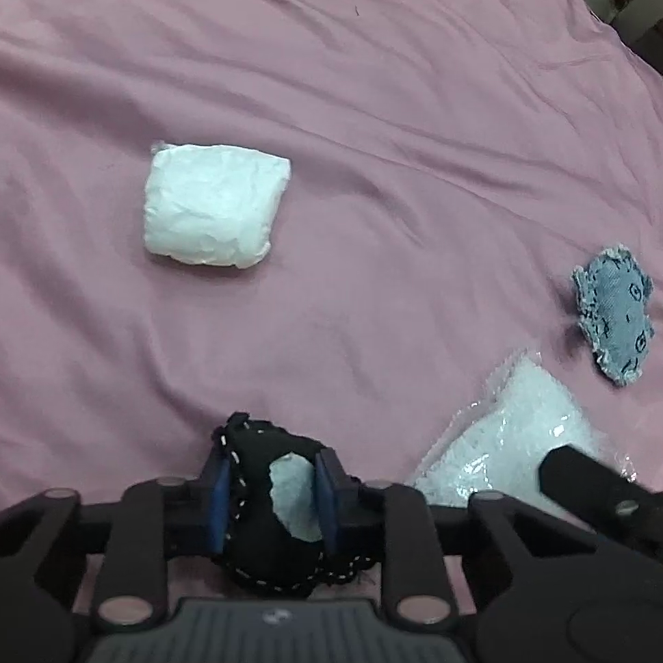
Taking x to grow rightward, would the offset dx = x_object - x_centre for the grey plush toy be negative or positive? positive
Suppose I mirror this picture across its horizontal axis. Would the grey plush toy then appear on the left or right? right
